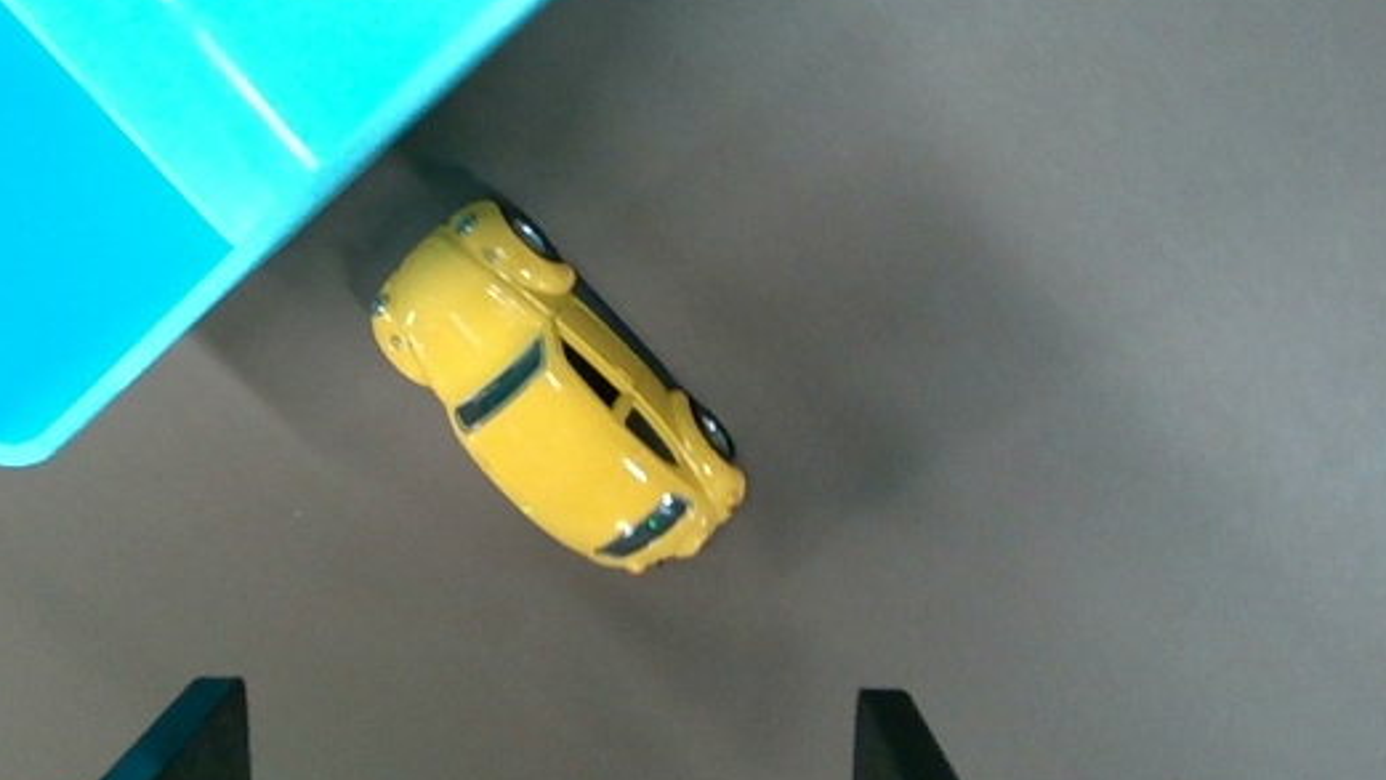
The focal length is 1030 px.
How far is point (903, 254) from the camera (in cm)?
25.2
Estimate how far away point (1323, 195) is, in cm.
23.6
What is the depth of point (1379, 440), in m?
0.255
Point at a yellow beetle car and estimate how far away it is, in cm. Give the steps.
Location: (557, 390)
Edges: (416, 249), (697, 550)
Size in pixels = √((697 - 416)² + (550 - 249)²) = 412 px
True size ≈ 10.4 cm
Depth = focal length · true size / size in pixels = 1030 · 10.4 / 412 = 26.0 cm
